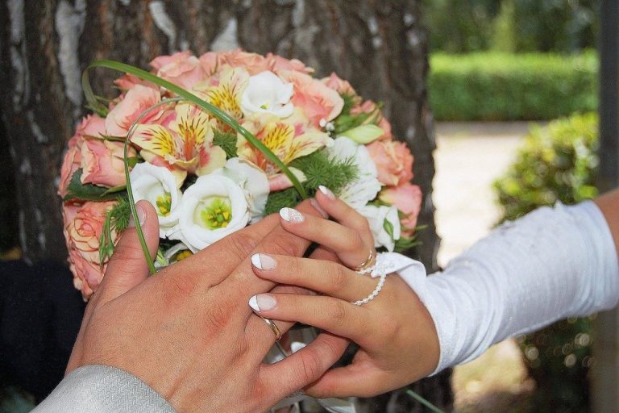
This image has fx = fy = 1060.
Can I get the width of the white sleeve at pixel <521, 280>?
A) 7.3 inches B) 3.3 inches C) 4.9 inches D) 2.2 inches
B
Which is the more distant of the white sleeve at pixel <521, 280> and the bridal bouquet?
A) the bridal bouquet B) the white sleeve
B
